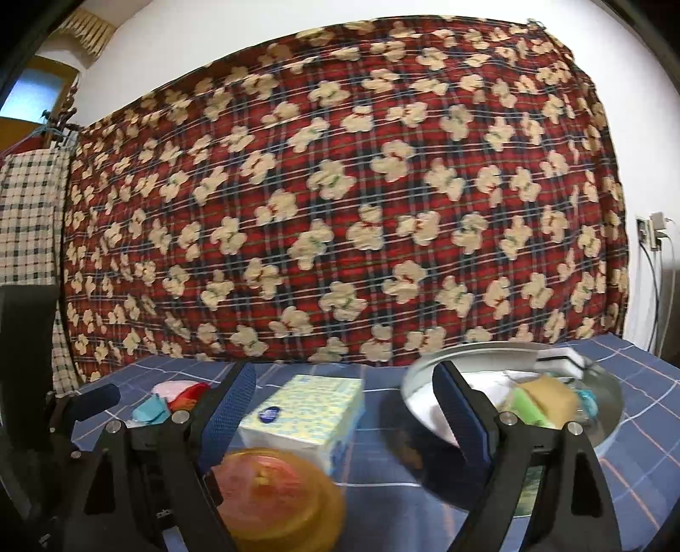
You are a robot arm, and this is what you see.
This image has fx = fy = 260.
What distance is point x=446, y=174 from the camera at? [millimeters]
around 401 mm

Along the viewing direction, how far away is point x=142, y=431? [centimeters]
around 6.0 cm

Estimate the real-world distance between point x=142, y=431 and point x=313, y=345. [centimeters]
around 41.5 cm

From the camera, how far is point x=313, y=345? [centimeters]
around 47.2 cm

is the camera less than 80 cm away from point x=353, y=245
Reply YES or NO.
YES

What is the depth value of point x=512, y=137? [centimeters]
around 37.6 cm

